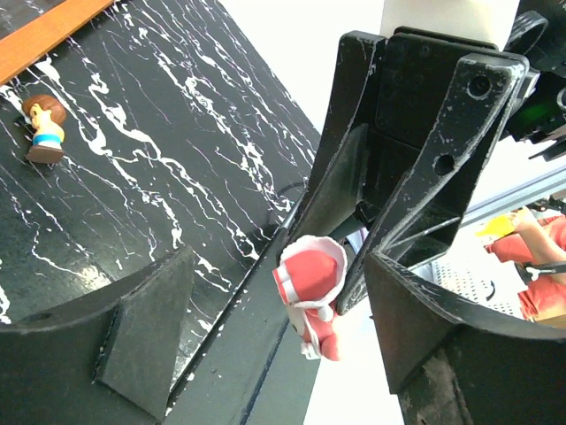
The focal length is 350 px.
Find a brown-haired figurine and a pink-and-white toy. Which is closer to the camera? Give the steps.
Brown-haired figurine: at (46, 111), depth ≈ 24.9 cm
Pink-and-white toy: at (309, 274), depth ≈ 15.6 cm
Compare the depths: 15.6 < 24.9
Answer: pink-and-white toy
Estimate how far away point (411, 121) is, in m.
0.174
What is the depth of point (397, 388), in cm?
10.9
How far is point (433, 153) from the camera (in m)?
0.146
